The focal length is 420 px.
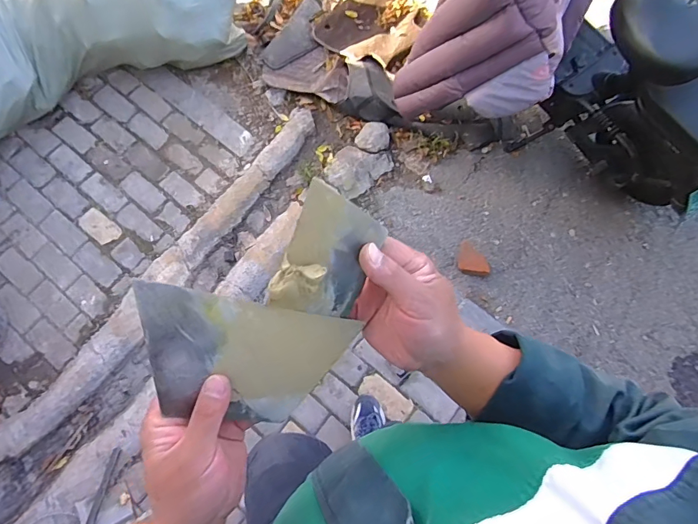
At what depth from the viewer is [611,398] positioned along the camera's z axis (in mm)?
359

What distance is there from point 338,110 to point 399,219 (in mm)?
544

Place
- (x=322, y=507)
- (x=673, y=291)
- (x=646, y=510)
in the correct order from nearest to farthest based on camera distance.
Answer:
(x=646, y=510)
(x=322, y=507)
(x=673, y=291)

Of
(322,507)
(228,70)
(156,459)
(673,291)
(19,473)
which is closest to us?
(156,459)

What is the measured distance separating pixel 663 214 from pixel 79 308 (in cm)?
216.3

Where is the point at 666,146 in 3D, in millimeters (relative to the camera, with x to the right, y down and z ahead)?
(894, -325, 1174)

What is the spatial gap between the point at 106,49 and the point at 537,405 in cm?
188.0

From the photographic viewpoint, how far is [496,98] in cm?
131.4

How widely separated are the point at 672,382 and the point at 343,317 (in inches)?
63.01

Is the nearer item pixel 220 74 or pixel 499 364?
pixel 499 364

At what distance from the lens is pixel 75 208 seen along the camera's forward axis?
160.6 centimetres

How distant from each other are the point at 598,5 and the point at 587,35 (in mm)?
1190

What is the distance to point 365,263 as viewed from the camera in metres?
0.312

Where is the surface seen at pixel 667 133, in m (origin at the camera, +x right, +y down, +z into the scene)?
(0.888, -0.357, 1.164)

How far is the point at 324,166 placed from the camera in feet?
5.357

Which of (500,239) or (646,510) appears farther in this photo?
(500,239)

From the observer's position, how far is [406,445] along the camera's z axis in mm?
369

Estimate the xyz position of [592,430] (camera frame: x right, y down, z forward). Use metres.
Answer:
(0.202, 0.140, 0.347)

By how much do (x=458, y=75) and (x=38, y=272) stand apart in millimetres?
1619

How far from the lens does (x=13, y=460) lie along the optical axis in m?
1.343

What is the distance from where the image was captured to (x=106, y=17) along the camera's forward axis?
4.941 ft

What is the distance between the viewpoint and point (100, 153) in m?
1.669

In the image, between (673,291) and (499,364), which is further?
(673,291)
